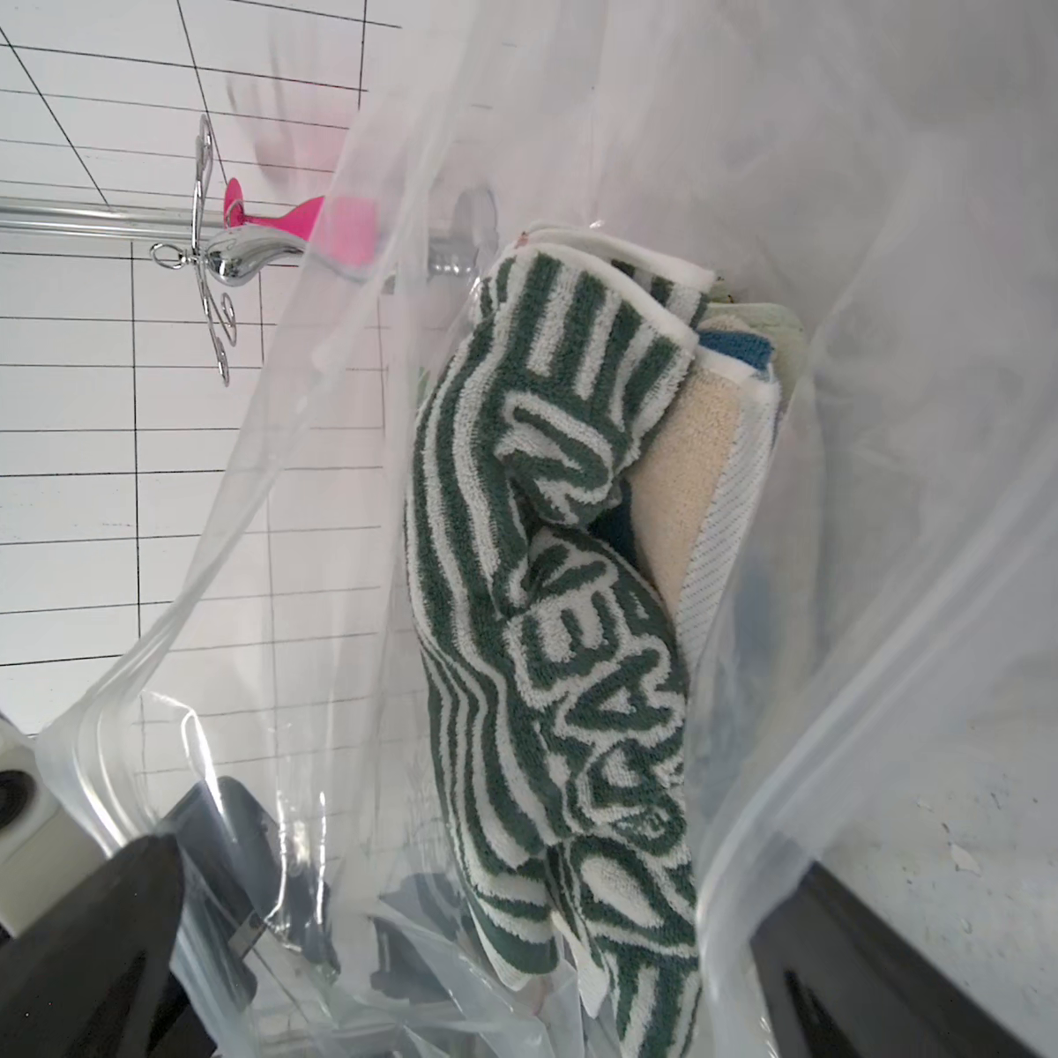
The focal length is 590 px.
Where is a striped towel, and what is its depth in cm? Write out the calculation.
Pixel: (554, 666)
Opposite edges: (420, 639), (674, 645)
Apparent size = √((674 - 420)² + (645 - 639)²) = 254 px
Real size ≈ 9.3 cm
Depth = focal length × real size / apparent size = 590 × 9.3 / 254 = 21.6 cm
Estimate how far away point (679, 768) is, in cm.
21.6
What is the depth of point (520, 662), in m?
0.214
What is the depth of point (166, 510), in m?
0.799
